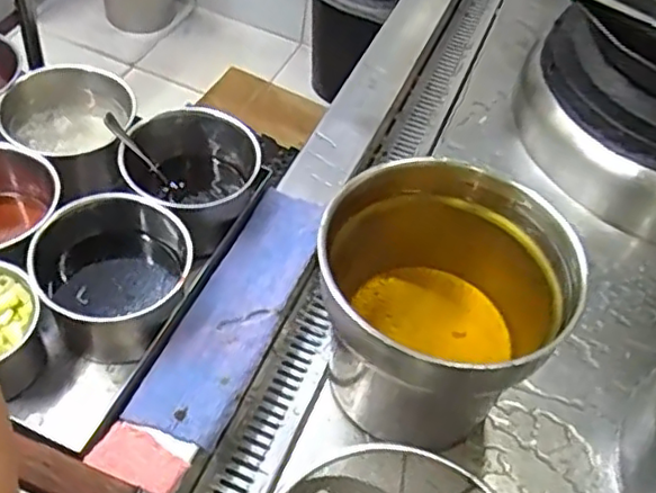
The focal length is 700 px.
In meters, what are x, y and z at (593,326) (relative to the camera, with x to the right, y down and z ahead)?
(0.321, 0.098, 0.874)

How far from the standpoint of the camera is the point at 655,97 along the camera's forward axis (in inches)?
38.39

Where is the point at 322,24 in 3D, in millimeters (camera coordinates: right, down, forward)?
(-17, -613, 1945)

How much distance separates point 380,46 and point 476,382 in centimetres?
93.1

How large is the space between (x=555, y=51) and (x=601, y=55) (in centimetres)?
10.0

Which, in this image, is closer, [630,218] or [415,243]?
[415,243]

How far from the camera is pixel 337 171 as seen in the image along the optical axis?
905mm

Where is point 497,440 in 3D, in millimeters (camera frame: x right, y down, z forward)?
(180, 206, 758)

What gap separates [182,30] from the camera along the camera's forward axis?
218.1cm

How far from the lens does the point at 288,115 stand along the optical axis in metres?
2.135

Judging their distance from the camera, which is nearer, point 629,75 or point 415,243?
point 415,243

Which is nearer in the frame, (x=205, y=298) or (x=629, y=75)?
(x=205, y=298)

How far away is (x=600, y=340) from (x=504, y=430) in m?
0.192

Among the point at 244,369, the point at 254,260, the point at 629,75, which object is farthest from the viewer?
the point at 629,75

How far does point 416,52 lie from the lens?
4.309 ft

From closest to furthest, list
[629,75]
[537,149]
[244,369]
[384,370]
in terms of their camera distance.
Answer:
1. [384,370]
2. [244,369]
3. [629,75]
4. [537,149]

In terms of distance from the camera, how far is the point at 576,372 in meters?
0.834

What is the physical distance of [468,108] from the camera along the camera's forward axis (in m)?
1.151

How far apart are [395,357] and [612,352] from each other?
410mm

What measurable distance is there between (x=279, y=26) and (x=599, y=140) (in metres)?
1.316

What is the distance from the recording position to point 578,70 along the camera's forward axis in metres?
1.017

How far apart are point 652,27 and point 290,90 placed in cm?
132.1

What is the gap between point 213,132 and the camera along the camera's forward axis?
86.2cm
